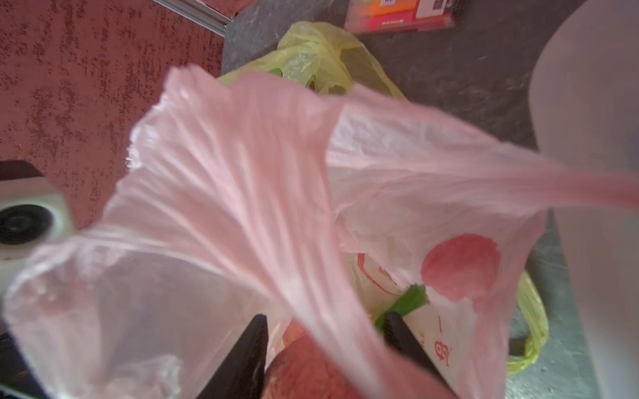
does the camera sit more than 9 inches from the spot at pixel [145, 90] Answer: Yes.
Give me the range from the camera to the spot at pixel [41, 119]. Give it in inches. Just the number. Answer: 17.7
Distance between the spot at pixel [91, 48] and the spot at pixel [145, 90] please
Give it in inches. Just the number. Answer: 4.2
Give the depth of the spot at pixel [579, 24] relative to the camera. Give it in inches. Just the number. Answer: 3.9
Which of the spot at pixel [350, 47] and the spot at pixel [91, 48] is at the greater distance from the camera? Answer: spot at pixel [91, 48]
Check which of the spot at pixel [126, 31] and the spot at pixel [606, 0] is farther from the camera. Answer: spot at pixel [126, 31]
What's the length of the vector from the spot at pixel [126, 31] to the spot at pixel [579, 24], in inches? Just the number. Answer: 28.3
